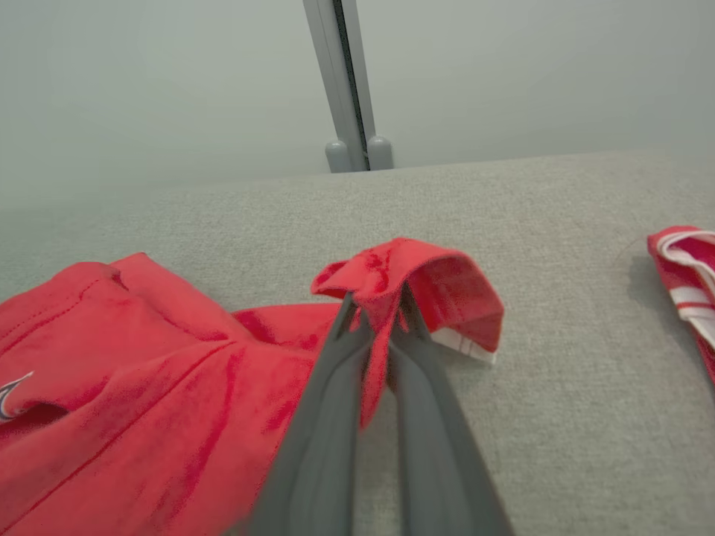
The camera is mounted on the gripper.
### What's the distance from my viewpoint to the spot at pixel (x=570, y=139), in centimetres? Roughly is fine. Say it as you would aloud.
Fifty-three centimetres

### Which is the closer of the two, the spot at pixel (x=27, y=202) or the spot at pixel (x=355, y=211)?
The spot at pixel (x=355, y=211)

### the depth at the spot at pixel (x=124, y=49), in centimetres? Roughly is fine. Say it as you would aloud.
Fifty-two centimetres

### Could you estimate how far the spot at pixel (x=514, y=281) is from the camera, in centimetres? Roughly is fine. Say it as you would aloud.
Twenty-one centimetres

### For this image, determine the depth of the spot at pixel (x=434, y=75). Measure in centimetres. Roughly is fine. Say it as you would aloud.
Forty-nine centimetres

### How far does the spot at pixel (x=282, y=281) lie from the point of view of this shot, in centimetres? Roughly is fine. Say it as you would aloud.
Twenty-four centimetres

